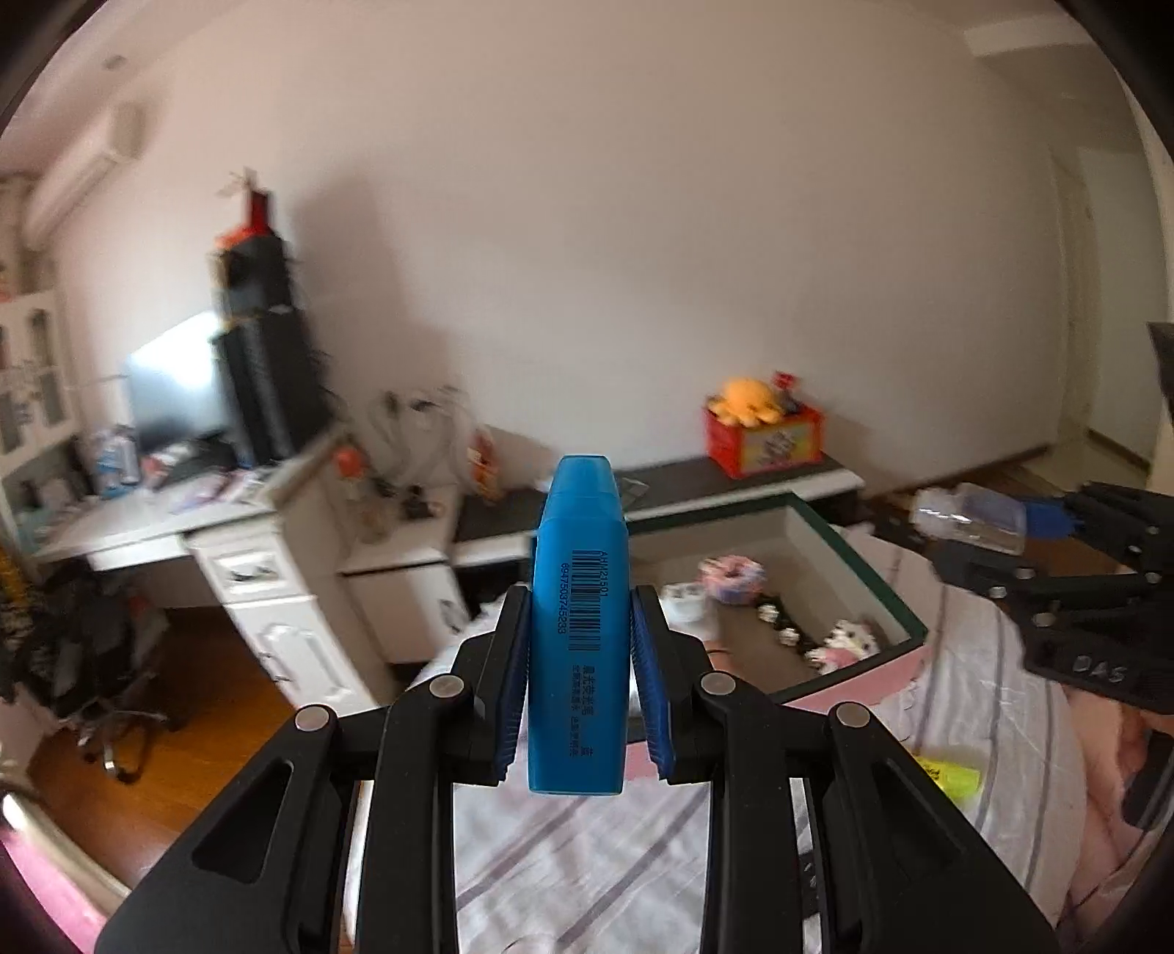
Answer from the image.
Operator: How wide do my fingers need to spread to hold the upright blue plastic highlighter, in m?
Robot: 0.024 m
